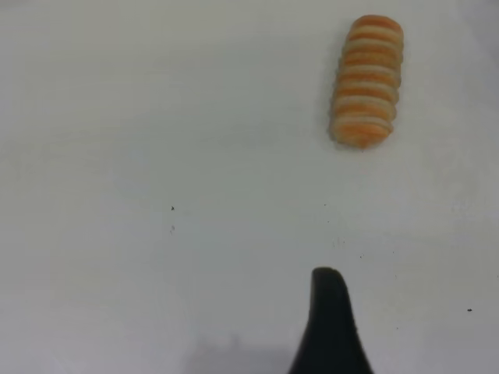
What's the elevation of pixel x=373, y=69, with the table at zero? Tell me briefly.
It's 1.5 in up.
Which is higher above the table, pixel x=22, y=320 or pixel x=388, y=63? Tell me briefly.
It's pixel x=388, y=63.
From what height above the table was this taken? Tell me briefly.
The camera is at 18.1 in.
